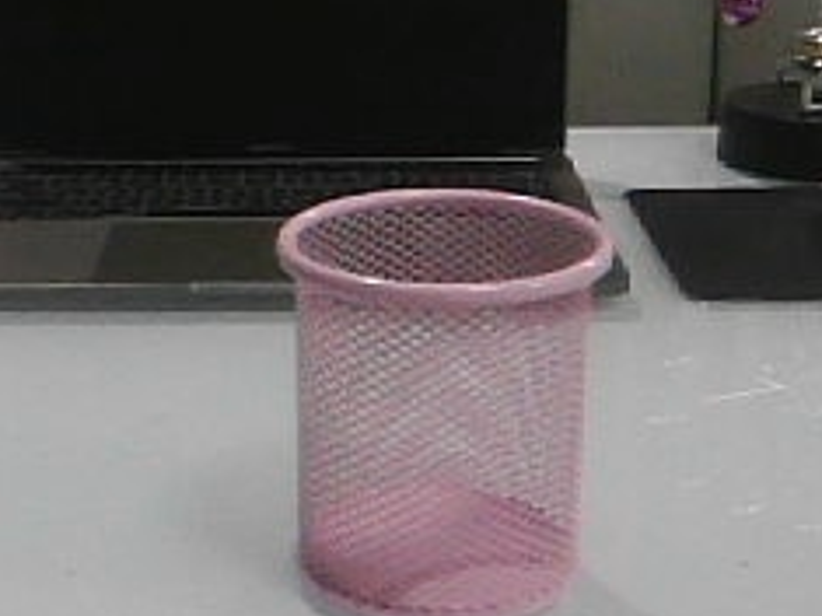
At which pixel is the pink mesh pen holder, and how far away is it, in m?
(442, 334), 0.427 m
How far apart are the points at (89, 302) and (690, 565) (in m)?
0.297
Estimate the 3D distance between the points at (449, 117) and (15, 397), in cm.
34.5
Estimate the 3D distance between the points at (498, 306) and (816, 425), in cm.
21.5
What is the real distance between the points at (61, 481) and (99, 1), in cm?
39.3
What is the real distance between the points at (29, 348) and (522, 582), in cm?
27.2
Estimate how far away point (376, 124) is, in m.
0.879
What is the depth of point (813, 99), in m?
0.874
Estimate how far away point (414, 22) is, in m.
0.871
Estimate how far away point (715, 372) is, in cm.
63.8
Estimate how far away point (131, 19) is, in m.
0.871
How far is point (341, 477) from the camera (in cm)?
45.5
